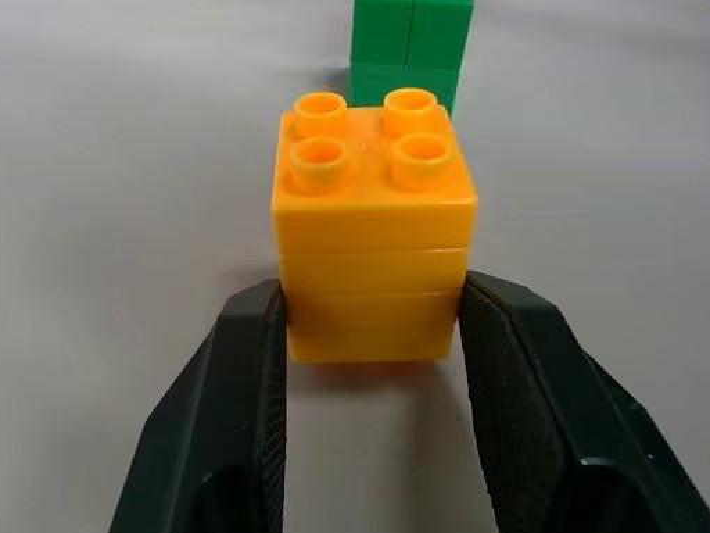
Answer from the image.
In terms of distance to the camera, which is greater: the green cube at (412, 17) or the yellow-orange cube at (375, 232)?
The green cube sits farther back.

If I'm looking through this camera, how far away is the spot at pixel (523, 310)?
Roughly 81 mm.

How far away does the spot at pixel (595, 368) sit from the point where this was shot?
The spot at pixel (595, 368) sits about 70 mm away.

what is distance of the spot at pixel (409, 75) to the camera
It's 159 mm away.

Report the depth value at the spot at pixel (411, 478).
The depth is 93 mm.

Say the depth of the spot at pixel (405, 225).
The spot at pixel (405, 225) sits about 89 mm away.

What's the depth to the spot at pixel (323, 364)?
104 mm or so.

